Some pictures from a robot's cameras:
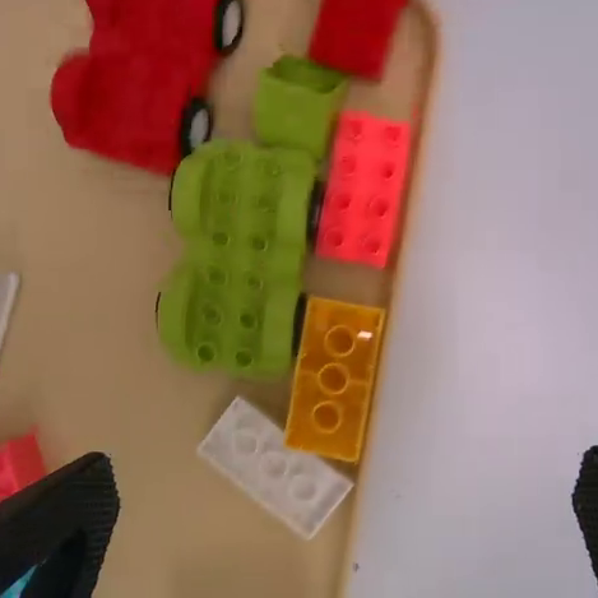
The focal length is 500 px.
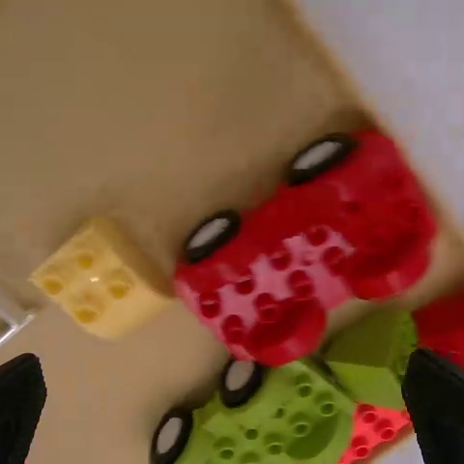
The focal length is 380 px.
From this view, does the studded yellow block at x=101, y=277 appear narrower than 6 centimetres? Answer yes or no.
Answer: yes
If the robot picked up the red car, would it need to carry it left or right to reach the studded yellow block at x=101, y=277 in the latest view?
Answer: left
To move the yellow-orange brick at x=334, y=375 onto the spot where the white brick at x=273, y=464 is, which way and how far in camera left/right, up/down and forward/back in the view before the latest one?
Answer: left: 2.7 centimetres, then down: 4.1 centimetres, then forward: 1.4 centimetres
